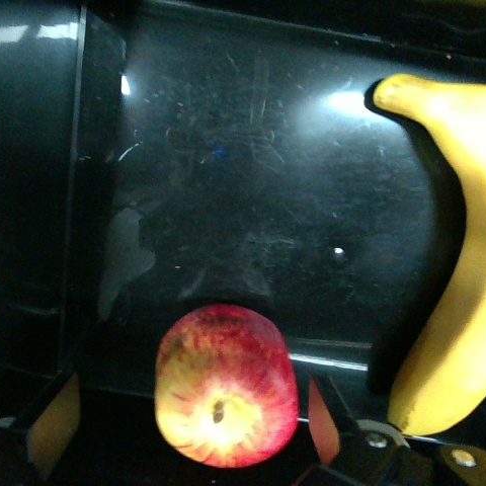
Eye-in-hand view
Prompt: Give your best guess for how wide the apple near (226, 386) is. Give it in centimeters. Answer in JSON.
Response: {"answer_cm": 6.3}

